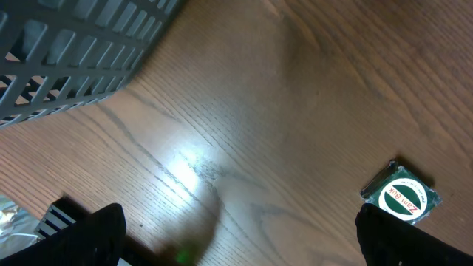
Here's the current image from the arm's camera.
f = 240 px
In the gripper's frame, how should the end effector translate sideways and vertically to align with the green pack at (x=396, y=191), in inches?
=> right by 7.6 / down by 4.7
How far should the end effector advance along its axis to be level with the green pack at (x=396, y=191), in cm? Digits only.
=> 15.9
